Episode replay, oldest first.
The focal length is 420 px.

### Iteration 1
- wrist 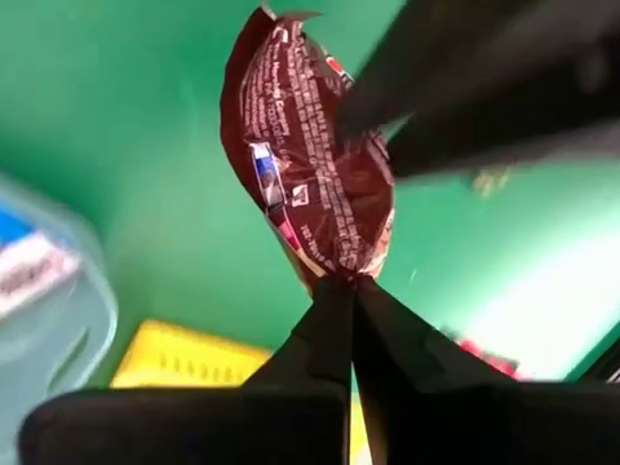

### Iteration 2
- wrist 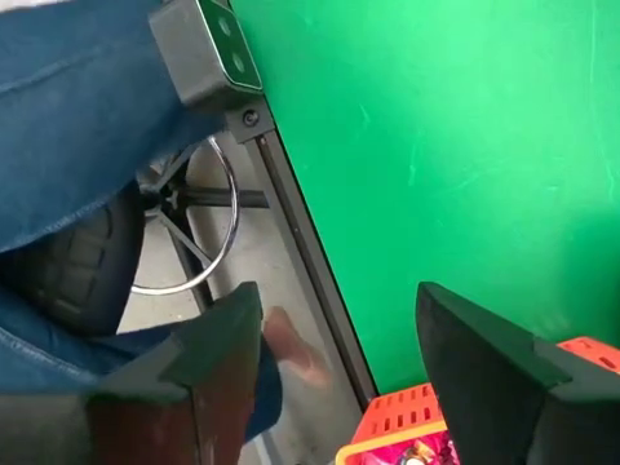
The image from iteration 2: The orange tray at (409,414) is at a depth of 21 cm.
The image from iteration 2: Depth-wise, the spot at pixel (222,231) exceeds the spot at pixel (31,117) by 95 cm.
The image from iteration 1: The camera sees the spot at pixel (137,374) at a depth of 17 cm.
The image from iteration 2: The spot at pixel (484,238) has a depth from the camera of 22 cm.
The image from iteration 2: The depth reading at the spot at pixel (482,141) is 22 cm.
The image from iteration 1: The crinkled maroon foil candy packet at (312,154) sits 11 cm from the camera.
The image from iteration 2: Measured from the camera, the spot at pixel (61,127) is 21 cm away.
